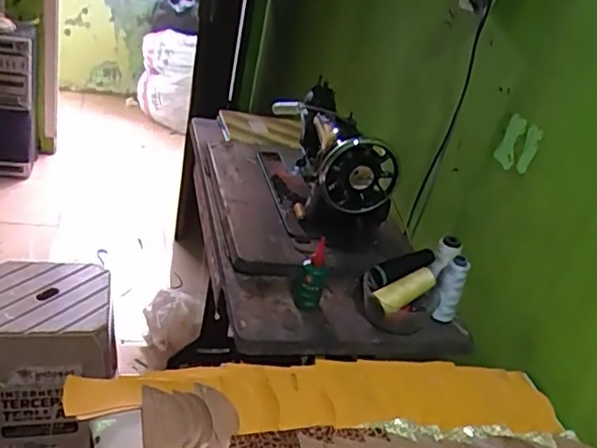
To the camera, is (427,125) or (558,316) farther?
(427,125)

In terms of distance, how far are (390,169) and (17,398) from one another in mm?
971

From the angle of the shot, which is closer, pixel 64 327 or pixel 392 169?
pixel 392 169

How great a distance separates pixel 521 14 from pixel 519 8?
1.3cm

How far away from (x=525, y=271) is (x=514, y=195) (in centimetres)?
13.4

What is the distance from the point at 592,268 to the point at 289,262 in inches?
18.60

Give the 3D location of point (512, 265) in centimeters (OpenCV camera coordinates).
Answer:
(35.1, 6.9, 99.5)

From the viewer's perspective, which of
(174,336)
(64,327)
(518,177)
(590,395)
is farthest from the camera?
(174,336)

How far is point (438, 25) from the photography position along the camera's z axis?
4.270ft

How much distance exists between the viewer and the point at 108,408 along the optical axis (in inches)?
27.70

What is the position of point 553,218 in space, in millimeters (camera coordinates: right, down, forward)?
(386, -9, 916)

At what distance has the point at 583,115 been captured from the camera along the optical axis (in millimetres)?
855

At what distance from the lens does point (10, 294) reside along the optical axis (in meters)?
1.382

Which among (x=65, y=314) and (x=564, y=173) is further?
(x=65, y=314)

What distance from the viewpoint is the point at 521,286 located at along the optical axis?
962mm

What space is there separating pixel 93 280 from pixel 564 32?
114.4 centimetres

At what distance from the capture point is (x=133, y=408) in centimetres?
70.8

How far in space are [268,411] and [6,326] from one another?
815 mm

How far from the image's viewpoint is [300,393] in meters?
0.780

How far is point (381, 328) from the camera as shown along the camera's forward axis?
0.946m

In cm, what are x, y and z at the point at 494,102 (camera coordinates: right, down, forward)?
(34.2, -21.2, 105.5)

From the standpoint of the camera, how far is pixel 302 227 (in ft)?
3.804

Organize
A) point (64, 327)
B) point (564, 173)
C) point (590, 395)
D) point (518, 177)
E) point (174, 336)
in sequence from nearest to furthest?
point (590, 395)
point (564, 173)
point (518, 177)
point (64, 327)
point (174, 336)
